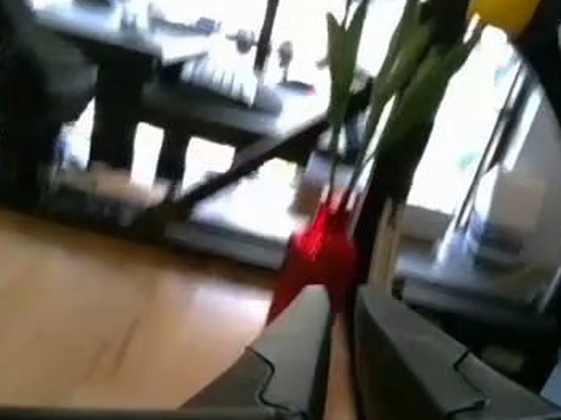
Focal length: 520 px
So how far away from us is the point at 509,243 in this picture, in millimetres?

2919 mm from the camera.

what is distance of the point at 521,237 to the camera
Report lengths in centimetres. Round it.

It's about 288 cm away.

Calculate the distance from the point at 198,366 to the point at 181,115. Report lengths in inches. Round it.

Best guess: 22 in.

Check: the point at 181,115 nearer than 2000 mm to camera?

yes

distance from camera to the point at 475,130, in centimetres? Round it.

It's roughly 289 cm from the lens.

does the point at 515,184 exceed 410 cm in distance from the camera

no

